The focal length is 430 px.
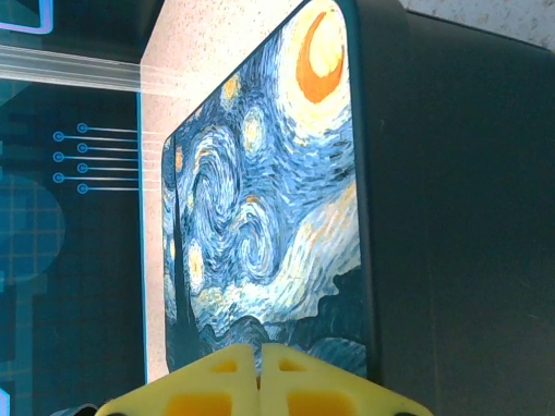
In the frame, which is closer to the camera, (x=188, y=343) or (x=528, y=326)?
(x=528, y=326)

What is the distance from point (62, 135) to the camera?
2.372 ft

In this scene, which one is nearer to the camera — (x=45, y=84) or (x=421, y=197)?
(x=421, y=197)

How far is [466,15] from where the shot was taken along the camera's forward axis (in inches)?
6.00

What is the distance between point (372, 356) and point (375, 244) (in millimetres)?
21

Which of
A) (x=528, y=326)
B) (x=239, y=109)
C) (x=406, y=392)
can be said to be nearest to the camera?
(x=406, y=392)

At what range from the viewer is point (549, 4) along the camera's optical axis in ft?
0.419

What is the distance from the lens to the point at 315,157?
0.097m

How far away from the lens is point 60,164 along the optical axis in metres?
0.715

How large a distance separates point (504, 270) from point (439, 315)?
24 mm

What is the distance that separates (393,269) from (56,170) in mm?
749

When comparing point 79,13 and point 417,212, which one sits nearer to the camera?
point 417,212

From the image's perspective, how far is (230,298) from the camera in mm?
144

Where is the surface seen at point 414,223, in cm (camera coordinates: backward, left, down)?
(-8.7, -2.8, 0.3)

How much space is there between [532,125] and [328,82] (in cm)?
5.8

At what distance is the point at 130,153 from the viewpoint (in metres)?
0.776

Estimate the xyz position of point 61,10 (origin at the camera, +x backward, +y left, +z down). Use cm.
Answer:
(-59.7, 31.3, -28.7)

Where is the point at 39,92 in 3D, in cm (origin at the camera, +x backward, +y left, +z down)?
(-71.3, 41.2, -20.2)

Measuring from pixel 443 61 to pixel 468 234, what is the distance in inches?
1.52

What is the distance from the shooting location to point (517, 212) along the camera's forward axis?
0.105 meters

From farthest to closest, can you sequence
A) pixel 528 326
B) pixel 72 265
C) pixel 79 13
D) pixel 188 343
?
pixel 72 265 > pixel 79 13 > pixel 188 343 > pixel 528 326

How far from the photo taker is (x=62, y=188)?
0.712 m
